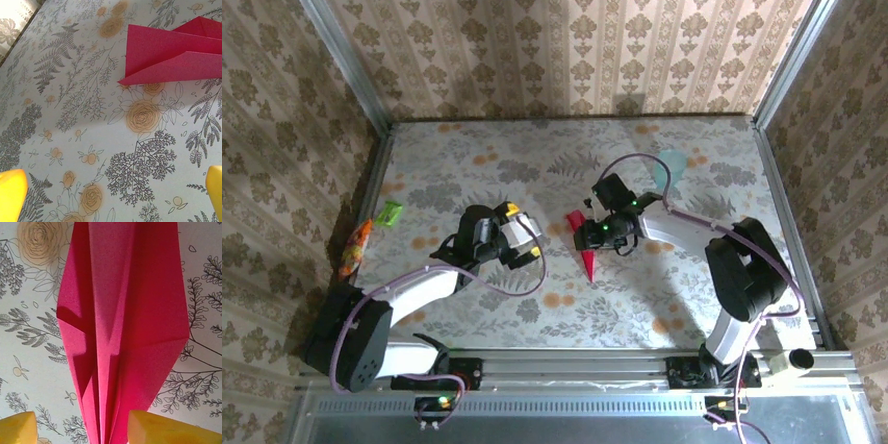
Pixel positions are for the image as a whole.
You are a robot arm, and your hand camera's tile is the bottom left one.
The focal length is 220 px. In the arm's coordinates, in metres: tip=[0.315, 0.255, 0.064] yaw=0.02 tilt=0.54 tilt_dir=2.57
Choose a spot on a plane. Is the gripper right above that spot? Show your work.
Plane: at (122, 311)
Going straight down, the gripper lands at: (96, 405)
Gap right in the image ~ 0.012 m
Gap up in the image ~ 0.046 m
Image right, in the arm's axes = (cos(yaw), sin(yaw)) = (cos(0.02), sin(0.02)) = (1.000, 0.020)
Image up, in the arm's axes = (-sin(yaw), cos(yaw)) = (-0.020, 1.000)
Move = gap right * image right + gap up * image up = 0.012 * (1.000, 0.020) + 0.046 * (-0.020, 1.000) = (0.011, 0.046) m
Target = tip + move = (0.315, 0.255) + (0.011, 0.046) = (0.326, 0.301) m
Length of the move = sqrt(0.011**2 + 0.046**2) = 0.047 m
Lined up (within 0.02 m)? 0.047 >= 0.02, so no
